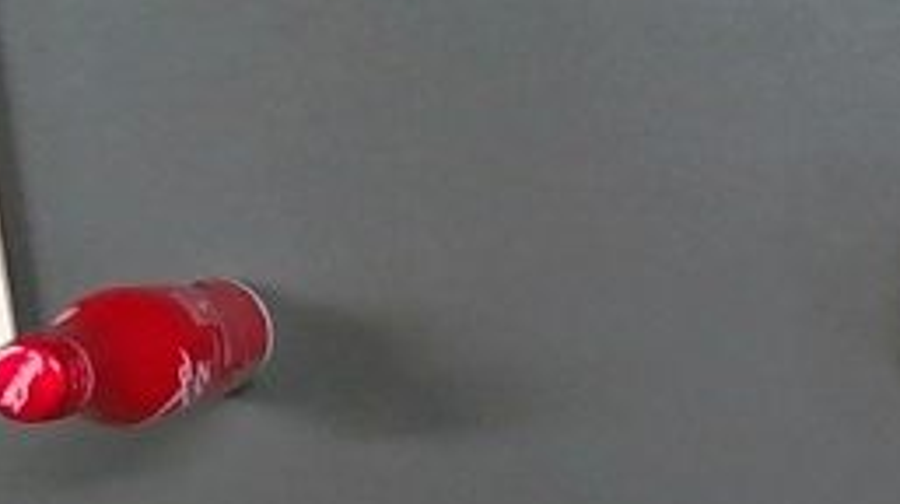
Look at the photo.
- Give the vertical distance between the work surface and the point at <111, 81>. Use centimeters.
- It's 0 cm up.
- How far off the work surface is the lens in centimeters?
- It's 61 cm up.
